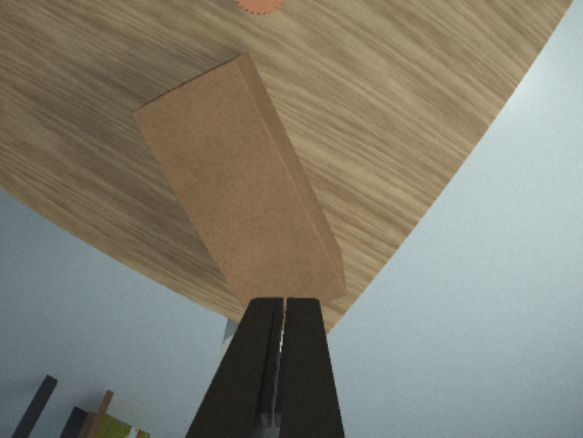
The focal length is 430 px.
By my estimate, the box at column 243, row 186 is 0.34m from the camera.
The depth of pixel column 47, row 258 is 1.34m.
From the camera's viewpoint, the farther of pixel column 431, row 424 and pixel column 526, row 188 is pixel column 431, row 424.
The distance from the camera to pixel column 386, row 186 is 0.43m.
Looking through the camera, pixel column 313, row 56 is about 0.37m away.
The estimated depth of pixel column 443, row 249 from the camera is 1.27m.
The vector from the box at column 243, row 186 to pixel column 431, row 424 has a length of 1.74m.
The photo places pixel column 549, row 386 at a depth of 1.57m.
